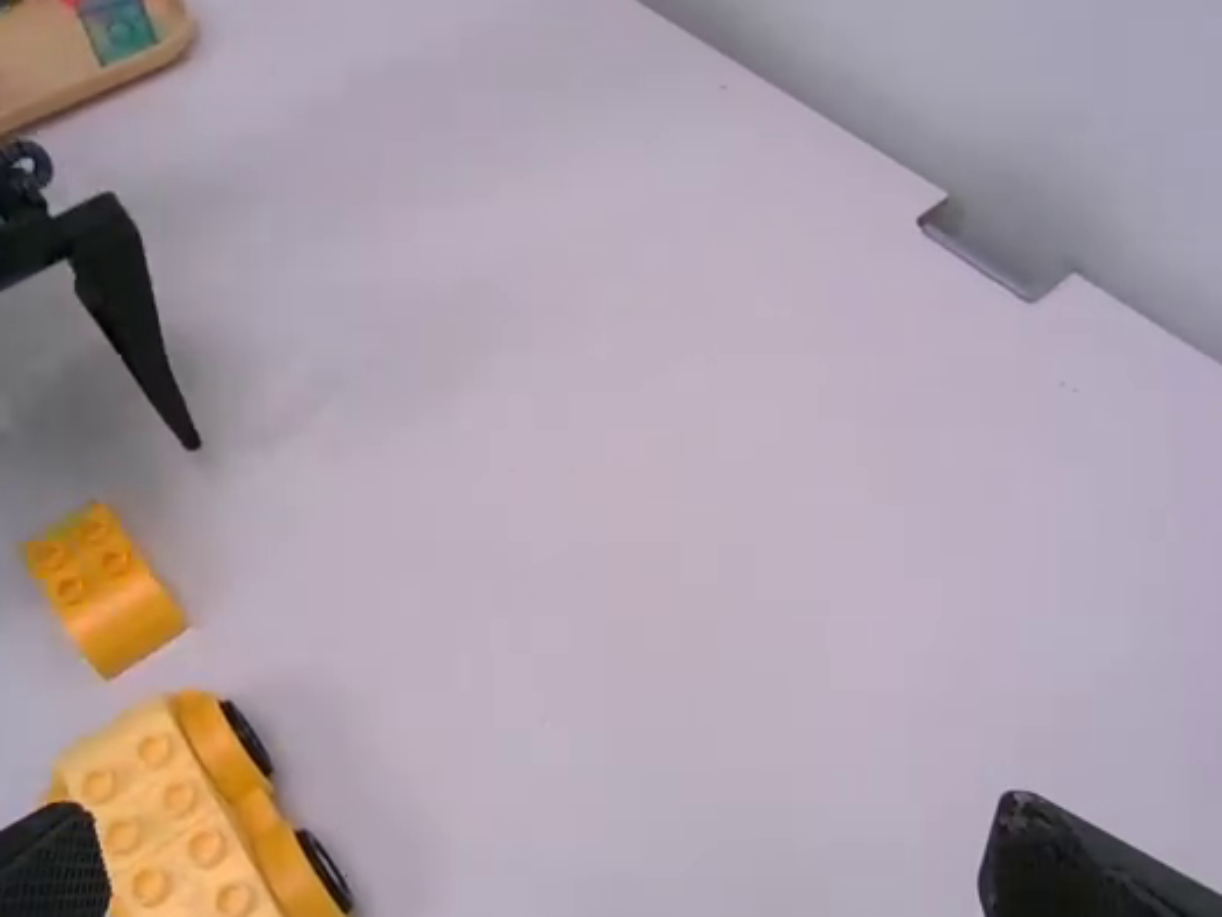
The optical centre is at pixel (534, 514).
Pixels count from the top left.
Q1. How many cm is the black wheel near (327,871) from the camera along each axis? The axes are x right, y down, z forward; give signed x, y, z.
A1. (-5.8, 10.0, 25.5)

